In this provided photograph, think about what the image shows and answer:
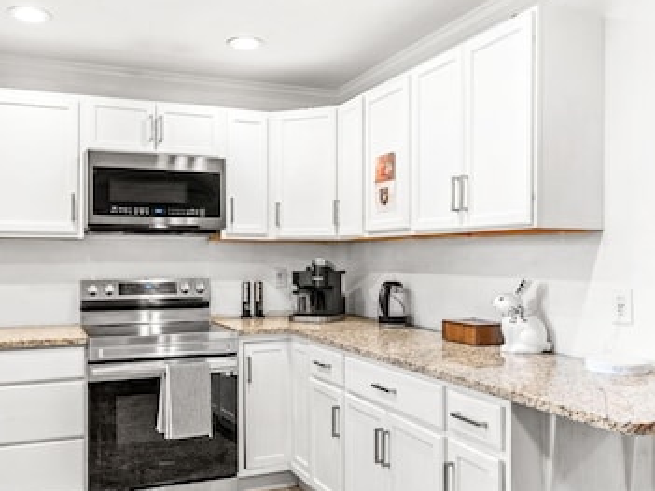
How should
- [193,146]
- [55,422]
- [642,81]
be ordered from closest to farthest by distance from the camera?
1. [642,81]
2. [55,422]
3. [193,146]

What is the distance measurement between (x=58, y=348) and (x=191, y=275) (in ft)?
3.53

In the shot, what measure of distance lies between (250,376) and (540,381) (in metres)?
1.78

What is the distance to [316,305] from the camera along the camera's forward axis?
12.9 feet

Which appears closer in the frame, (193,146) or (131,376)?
(131,376)

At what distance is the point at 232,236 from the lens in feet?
12.5

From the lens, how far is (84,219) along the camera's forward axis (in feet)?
11.3

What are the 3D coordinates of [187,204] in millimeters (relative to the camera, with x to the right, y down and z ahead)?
(-803, -232, 3634)

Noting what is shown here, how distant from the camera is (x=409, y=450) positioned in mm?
2437

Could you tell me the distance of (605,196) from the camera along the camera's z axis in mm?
2444

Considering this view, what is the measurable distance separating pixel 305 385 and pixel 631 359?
5.38ft

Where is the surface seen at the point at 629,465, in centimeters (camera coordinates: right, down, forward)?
(96, 71, 211)

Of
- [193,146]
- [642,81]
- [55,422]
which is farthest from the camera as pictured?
[193,146]

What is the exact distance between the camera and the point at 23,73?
3668 millimetres

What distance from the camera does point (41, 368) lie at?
305 centimetres

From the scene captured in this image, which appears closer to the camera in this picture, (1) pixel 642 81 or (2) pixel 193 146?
(1) pixel 642 81

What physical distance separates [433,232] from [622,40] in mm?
1041

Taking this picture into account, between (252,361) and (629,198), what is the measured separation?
6.54 feet

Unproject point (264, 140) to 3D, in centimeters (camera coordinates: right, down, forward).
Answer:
(-39, -63, 389)

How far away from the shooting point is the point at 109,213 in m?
3.43

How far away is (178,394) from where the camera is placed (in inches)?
124

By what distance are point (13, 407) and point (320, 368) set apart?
1.50 m

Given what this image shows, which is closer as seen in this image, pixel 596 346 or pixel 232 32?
pixel 596 346
